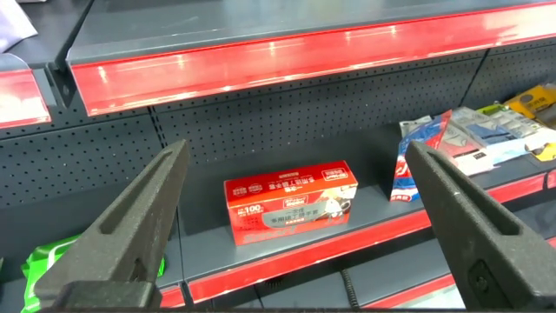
Range to point (446, 190)? Tell me briefly.
Point (446, 190) has a depth from the camera of 0.099m.
distance from camera to point (358, 49)? Tell me briefly.
Point (358, 49) lies at roughly 0.280m from the camera.
Estimate the true distance between point (89, 147) and point (179, 28). Answer in a sentence.
A straight line from point (89, 147) to point (179, 28) would be 0.497m long.
From the camera, how far is point (142, 41)? Answer in a sentence.
The distance between the camera and point (142, 41) comes out to 0.241m.
What depth would a depth sensor at the camera report for point (179, 28)? Tell me briefly.
From the viewpoint of this photo, point (179, 28) is 0.267m away.
From this vantage point, how far off is point (214, 17)? Tell me briefly.
The camera sees point (214, 17) at a depth of 0.288m.
